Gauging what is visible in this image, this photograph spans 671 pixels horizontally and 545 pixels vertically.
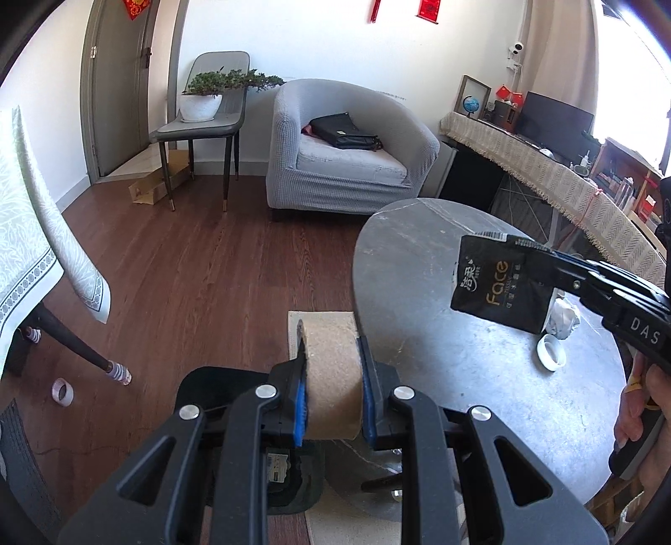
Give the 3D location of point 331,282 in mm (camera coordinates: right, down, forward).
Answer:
(-8, 17, 951)

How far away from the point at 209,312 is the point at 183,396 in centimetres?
48.2

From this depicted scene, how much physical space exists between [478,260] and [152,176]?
1699 mm

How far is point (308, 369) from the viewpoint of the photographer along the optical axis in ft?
0.29

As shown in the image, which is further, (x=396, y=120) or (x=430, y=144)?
(x=396, y=120)

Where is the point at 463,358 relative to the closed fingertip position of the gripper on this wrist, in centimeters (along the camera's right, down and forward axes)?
(10.1, 2.7, 4.3)

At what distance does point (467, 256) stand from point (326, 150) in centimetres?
96.6

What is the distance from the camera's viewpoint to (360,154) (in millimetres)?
1021

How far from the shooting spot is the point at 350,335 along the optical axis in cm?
10.2

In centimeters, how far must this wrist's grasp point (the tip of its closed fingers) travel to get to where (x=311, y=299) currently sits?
74.8

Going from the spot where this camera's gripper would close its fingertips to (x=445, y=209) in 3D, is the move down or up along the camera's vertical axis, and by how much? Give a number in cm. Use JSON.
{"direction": "up", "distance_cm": 14.3}

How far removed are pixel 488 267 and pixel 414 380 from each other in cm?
8.9

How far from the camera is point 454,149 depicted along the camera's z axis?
1299mm

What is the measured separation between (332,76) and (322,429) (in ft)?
5.30

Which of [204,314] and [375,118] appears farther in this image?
[375,118]

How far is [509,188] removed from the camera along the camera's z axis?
1378 mm

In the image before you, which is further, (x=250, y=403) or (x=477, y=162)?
(x=477, y=162)

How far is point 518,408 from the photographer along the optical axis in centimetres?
14.3

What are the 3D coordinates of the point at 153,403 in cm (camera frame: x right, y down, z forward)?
(-47.7, 33.4, 49.8)

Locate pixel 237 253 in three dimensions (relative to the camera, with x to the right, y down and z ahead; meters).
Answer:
(-0.380, -0.099, 0.974)

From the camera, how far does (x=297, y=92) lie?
3.127 feet

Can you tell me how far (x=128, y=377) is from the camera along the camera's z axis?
1.656ft

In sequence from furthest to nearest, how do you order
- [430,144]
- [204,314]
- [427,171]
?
[427,171] → [430,144] → [204,314]

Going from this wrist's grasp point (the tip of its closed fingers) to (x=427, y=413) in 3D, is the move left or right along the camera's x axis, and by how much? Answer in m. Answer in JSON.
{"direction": "right", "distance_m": 0.028}

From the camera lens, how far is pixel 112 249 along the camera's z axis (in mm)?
842

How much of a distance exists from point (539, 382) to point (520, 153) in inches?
47.23

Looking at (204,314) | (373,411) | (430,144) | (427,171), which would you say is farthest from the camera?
(427,171)
